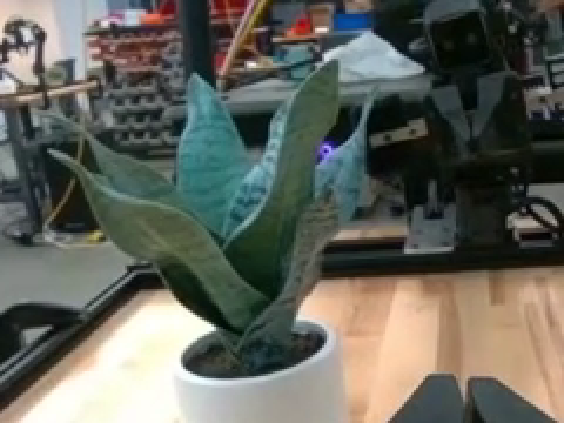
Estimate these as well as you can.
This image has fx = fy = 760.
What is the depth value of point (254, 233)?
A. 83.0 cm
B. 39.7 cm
B.

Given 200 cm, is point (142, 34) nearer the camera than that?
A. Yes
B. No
B.

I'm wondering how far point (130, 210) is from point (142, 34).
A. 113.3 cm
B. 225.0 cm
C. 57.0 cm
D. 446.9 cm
D.

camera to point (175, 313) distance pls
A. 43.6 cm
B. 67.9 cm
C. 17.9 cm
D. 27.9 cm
B.

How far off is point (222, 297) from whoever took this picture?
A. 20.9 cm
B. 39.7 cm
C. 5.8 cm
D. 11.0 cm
B.

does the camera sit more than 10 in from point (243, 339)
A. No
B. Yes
B.

